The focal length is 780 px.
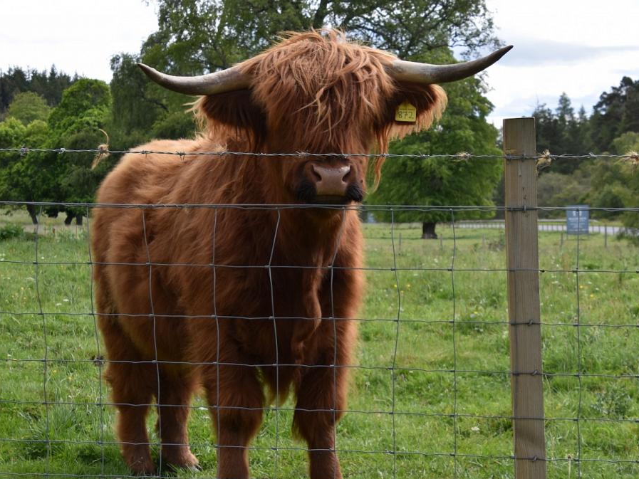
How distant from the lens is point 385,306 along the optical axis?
9371mm

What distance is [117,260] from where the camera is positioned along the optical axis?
476cm

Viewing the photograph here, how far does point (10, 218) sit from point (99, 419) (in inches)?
1514

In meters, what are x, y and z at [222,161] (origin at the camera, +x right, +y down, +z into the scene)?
(-0.53, -0.43, 4.24)

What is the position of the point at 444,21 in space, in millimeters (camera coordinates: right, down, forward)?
(3951, -6912, 24880)

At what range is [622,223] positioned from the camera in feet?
81.1

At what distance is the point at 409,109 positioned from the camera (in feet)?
12.8

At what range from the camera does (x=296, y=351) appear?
3.83 metres

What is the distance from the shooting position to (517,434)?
10.4 feet

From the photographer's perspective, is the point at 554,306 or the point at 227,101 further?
the point at 554,306

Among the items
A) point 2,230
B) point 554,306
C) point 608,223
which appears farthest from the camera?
point 608,223

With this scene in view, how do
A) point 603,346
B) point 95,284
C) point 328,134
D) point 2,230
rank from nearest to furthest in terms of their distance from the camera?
point 328,134, point 95,284, point 603,346, point 2,230

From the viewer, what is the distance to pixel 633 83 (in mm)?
79667

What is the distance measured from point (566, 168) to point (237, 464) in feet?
220

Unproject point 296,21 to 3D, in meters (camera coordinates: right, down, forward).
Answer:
(-0.67, -6.39, 22.91)

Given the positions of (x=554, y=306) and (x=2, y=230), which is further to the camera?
(x=2, y=230)

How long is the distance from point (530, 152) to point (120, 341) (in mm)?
3089

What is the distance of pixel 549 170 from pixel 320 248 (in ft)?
196

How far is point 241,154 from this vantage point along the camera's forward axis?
3.44m

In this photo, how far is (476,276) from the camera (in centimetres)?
1042

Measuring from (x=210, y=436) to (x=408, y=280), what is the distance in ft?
18.6

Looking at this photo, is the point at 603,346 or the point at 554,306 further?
the point at 554,306

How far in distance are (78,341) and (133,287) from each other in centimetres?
330
